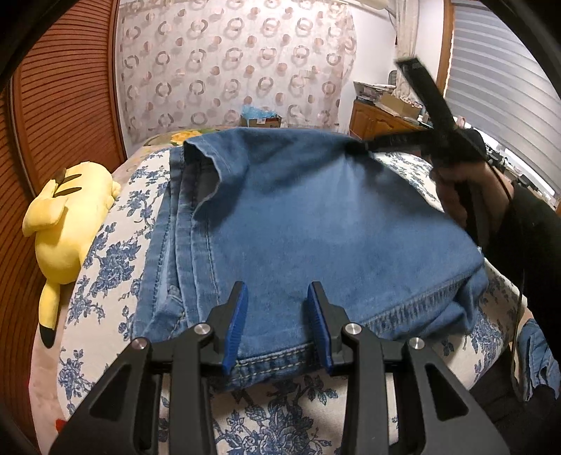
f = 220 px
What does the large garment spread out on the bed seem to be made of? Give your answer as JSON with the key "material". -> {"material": "denim"}
What distance is there between the blue-flowered bedspread at column 105, row 269 and the pants at column 298, row 224? -> 18.8 cm
I need to know which of the spot at column 204, row 149 and the spot at column 414, row 258 is farther from the camera. -> the spot at column 204, row 149
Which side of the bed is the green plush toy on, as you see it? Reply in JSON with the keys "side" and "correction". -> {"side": "left", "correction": "The plush toy is yellow, not green."}
From where this photo was taken, how far away is the pants at column 298, row 224? -> 16.6 cm
Find how much deeper the spot at column 278, row 109 is than the spot at column 99, row 187 in this image. -> 140.8 cm
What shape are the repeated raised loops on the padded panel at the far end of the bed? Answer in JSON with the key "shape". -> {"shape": "ring"}
